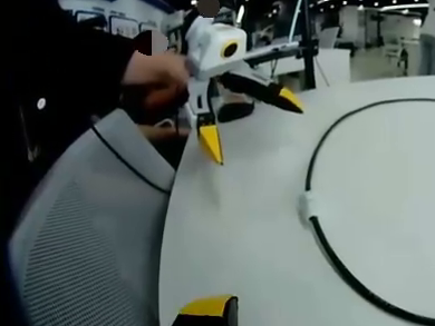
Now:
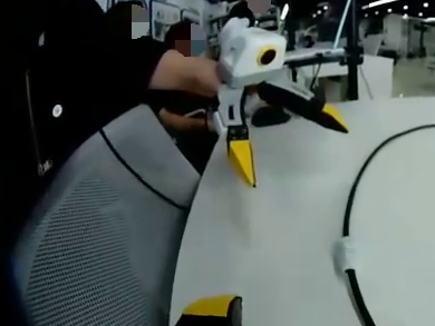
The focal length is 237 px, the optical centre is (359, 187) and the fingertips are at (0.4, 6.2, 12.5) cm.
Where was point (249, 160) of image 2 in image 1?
[216, 142]
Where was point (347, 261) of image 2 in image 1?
[310, 210]
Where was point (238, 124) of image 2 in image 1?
[206, 111]
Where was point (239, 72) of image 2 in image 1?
[205, 66]
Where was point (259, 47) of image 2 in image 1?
[222, 41]
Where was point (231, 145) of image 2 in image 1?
[201, 130]
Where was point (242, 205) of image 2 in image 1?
[213, 182]
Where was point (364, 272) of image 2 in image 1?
[326, 219]
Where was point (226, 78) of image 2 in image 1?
[194, 71]
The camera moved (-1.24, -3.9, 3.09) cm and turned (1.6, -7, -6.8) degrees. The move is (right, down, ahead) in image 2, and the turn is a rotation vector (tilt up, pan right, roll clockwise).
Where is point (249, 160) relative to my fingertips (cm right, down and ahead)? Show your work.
Match in image 1: (216, 142)
Lens distortion: too large to triangulate
Estimated depth ≈ 22.1 cm
Right of the camera ≈ -11.2 cm
Down from the camera ≈ -2.7 cm
Offset = (right, down, depth) − fingertips = (-11.2, -2.7, 22.1) − (0.4, 6.2, 12.5) = (-11.6, -8.9, 9.6) cm
Is that point where the fingertips would close? no
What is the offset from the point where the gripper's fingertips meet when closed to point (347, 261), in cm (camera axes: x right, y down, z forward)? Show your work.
Match in image 1: (310, 210)
Lens distortion: small
With the camera's turn undone = (310, 210) rotated by (-1.6, 7, 6.8) degrees = (337, 212)
Disparity in y = 212 − 261 = -49 px
Pixels from centre = 212 − 187 = 25 px
Depth = (focal length × move down − pixels from centre × move ahead) / disparity = (237 × (-3.9) − 25 × 3.09) / (-49) = (-924.3 − 77.25) / (-49) = -1001.55 / (-49) = 20.4 cm
Right of the camera ≈ -1.1 cm
Down from the camera ≈ 6.6 cm
Offset = (right, down, depth) − fingertips = (-1.1, 6.6, 20.4) − (0.4, 6.2, 12.5) = (-1.5, 0.4, 7.9) cm
Is that point where the fingertips would close? no
